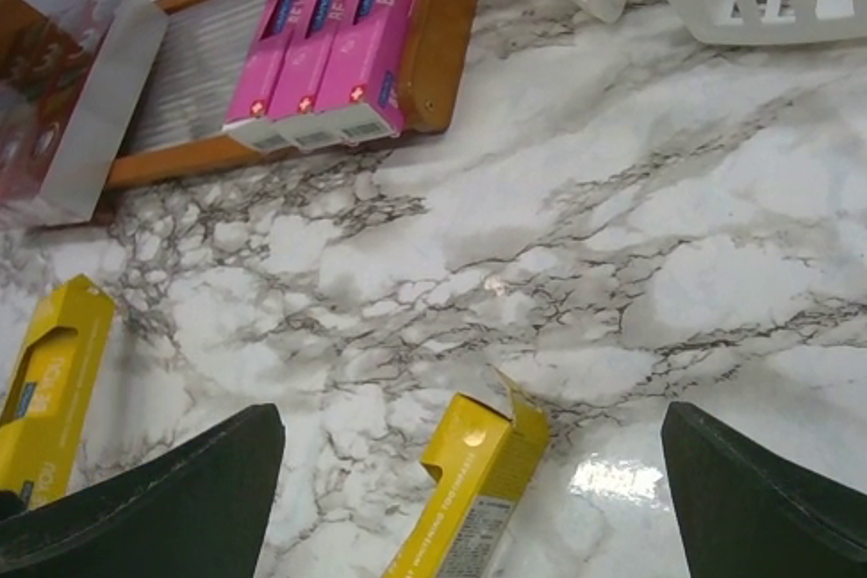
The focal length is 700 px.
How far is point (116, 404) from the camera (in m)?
0.477
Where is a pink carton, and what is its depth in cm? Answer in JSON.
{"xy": [245, 120], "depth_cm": 40.8}
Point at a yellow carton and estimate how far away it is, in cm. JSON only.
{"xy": [31, 454], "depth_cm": 39.3}
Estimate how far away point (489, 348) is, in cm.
33.9
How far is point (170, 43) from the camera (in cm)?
58.6
